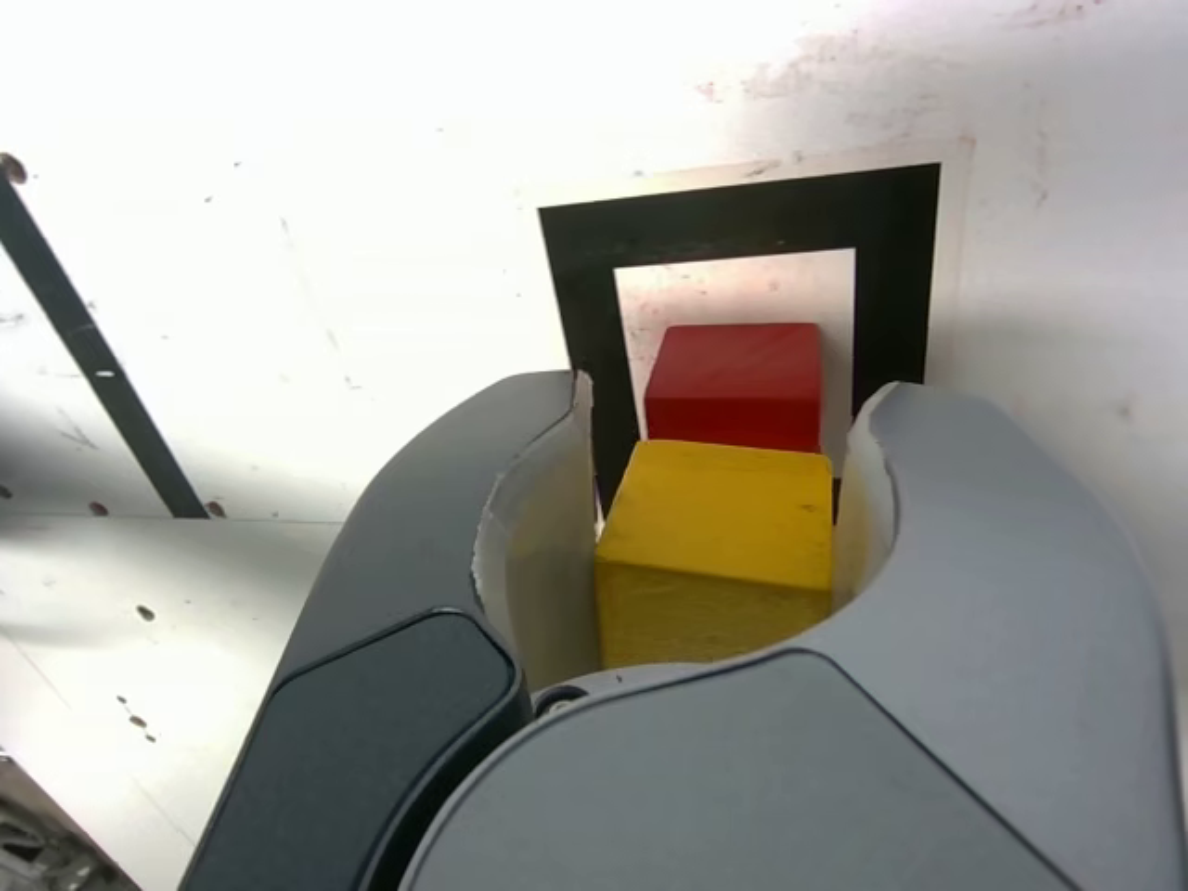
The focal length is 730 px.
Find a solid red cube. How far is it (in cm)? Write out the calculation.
Location: (732, 385)
Endpoints: (648, 387), (821, 387)
Size in pixels = 821 − 648 = 173 px
Physical size ≈ 4.0 cm
Distance from the camera = focal length × physical size ÷ size in pixels = 730 × 4.0 ÷ 173 = 16.9 cm
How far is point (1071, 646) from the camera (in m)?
0.061
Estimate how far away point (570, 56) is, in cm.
16.9
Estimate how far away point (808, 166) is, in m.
0.170
